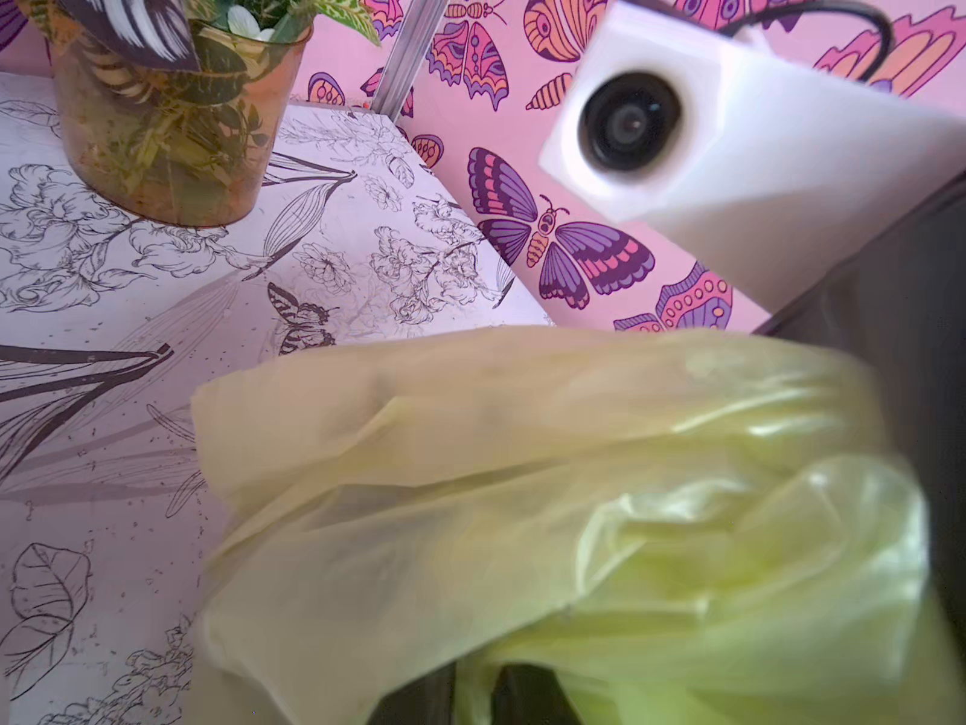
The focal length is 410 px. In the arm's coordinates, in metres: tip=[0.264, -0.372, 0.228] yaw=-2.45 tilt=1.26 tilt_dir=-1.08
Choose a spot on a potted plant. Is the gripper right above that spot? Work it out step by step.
Potted plant: at (168, 134)
Where the gripper would land: (269, 683)
Offset right in the image ≈ -0.183 m
Offset up in the image ≈ 0.287 m
Image right, in the arm's axes = (cos(yaw), sin(yaw)) = (cos(-2.45), sin(-2.45)) = (-0.770, -0.638)
Image up, in the arm's axes = (-sin(yaw), cos(yaw)) = (0.638, -0.770)
Move = offset right × image right + offset up × image up = -0.183 × (-0.770, -0.638) + 0.287 × (0.638, -0.770) = (0.324, -0.104) m
Target = tip + move = (0.264, -0.372) + (0.324, -0.104) = (0.588, -0.476) m
Length of the move = √(0.324² + (-0.104)²) = 0.340 m
Lined up (within 0.02 m)? 0.340 ≥ 0.02, so no
